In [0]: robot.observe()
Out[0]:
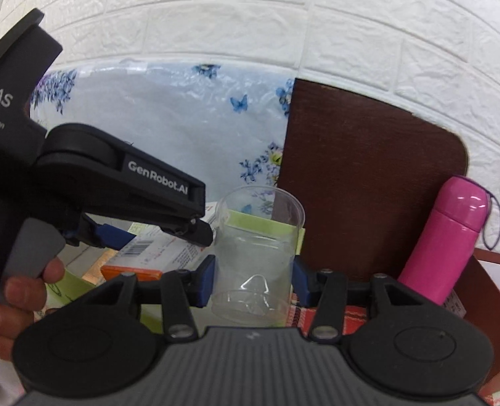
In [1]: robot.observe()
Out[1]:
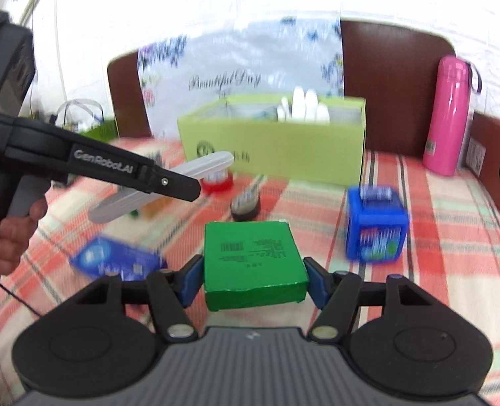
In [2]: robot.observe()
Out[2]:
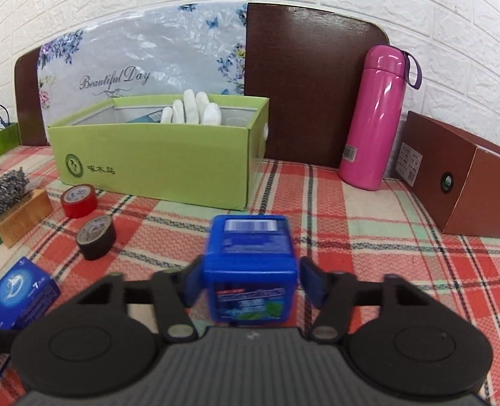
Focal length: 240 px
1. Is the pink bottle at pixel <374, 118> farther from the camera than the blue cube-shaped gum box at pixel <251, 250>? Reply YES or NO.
YES
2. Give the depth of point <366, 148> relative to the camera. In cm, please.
About 28.6 cm
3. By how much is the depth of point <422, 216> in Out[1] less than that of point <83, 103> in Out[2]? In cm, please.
13.1 cm
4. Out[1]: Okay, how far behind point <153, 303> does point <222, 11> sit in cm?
About 33.2 cm
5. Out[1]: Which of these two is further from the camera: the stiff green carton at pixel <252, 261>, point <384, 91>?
Point <384, 91>
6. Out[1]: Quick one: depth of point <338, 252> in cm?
About 23.1 cm
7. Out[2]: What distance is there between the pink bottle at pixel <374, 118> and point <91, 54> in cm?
About 49.2 cm
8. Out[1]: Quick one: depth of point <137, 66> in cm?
About 52.3 cm
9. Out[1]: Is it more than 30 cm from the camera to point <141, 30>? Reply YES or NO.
YES
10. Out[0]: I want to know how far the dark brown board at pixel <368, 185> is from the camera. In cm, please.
About 23.4 cm
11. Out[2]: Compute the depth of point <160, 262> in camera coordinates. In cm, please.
About 19.6 cm
